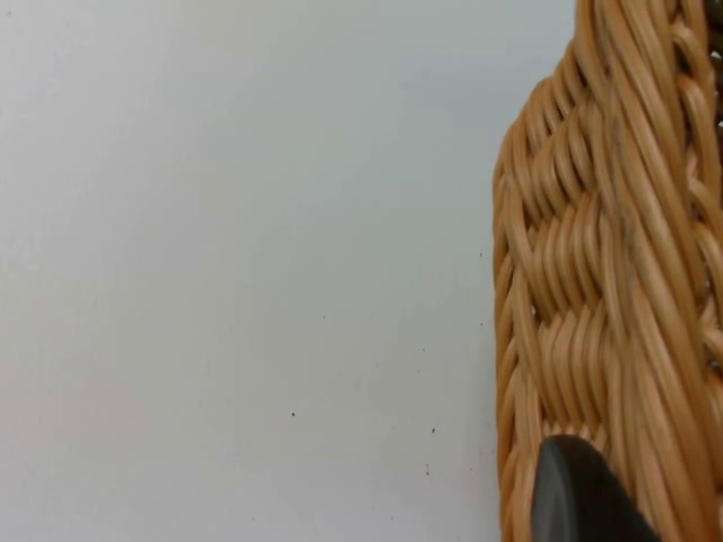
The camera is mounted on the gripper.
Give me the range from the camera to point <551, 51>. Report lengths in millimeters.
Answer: That's 336 millimeters.
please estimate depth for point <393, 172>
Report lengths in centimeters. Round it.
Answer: About 28 centimeters from the camera.
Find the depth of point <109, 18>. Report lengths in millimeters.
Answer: About 244 millimeters from the camera.
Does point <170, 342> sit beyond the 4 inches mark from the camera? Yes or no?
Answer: Yes.
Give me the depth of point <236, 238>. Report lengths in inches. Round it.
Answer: 10 inches, roughly.
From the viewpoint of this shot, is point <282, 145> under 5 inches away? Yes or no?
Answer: No.
